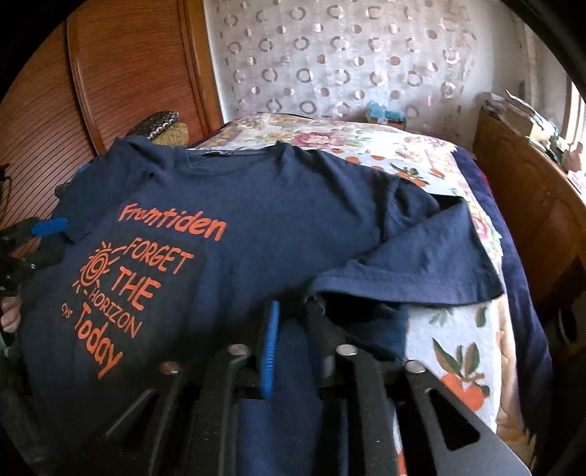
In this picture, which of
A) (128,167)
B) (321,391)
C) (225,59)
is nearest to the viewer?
(321,391)

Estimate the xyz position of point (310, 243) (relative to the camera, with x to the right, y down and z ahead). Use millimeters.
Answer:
(17, -8, 211)

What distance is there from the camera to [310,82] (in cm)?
154.8

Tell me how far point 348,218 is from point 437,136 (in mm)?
1975

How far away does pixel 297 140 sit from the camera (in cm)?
97.3

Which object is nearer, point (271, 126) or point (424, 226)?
point (424, 226)

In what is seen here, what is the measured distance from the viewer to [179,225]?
0.248 m

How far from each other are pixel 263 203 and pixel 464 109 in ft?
6.799

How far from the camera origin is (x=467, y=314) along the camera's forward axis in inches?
5.93

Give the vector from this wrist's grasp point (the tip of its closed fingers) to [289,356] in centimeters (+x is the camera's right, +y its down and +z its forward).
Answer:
(-0.3, 3.1, 1.0)

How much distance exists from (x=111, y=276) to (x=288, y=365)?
0.711 feet

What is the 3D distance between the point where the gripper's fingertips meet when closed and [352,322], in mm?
48

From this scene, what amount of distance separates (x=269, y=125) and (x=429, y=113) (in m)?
1.348

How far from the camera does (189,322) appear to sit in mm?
168

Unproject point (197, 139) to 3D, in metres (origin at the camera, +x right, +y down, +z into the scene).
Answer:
(-0.543, -0.649, 1.144)

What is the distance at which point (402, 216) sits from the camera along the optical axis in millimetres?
221

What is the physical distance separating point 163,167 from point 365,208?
33.3 cm

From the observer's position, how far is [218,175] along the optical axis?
314 mm

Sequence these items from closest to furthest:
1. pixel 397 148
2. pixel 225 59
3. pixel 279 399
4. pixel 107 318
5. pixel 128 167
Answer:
pixel 279 399
pixel 107 318
pixel 128 167
pixel 397 148
pixel 225 59

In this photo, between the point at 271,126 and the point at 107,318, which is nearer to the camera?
the point at 107,318

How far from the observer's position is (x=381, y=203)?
237 millimetres

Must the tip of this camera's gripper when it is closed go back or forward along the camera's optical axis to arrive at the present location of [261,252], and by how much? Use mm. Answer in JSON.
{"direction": "forward", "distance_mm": 80}

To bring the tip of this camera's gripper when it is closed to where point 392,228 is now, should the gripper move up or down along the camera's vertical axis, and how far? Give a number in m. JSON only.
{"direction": "up", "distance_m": 0.060}

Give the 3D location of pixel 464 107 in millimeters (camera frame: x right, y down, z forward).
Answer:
(1422, -1188, 1209)

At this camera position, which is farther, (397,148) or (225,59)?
(225,59)

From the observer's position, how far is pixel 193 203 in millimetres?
273

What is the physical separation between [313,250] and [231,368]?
14.4 cm
